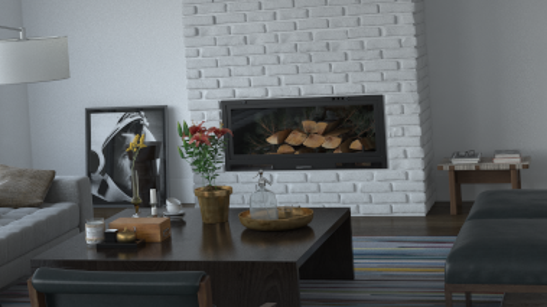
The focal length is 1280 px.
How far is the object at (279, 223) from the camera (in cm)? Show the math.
Edges: (239, 218), (312, 218)
True span ≈ 37.9 cm
Span in the image = 312 - 239 = 73 px
Distance = focal length × true span / span in the image = 1280 × 37.9 / 73 = 664.5 cm
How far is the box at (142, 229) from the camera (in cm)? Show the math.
Edges: (107, 228), (170, 227)
True span ≈ 32.3 cm
Span in the image = √((170 - 107)² + (228 - 227)²) = 63 px
Distance = focal length × true span / span in the image = 1280 × 32.3 / 63 = 656.3 cm
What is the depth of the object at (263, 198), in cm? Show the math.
Edges: (260, 170), (265, 220)
True span ≈ 26.0 cm
Span in the image = √((265 - 260)² + (220 - 170)²) = 50 px
Distance = focal length × true span / span in the image = 1280 × 26.0 / 50 = 665.6 cm
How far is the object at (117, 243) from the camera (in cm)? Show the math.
Edges: (99, 243), (146, 245)
True span ≈ 23.7 cm
Span in the image = √((146 - 99)² + (245 - 243)²) = 47 px
Distance = focal length × true span / span in the image = 1280 × 23.7 / 47 = 645.4 cm
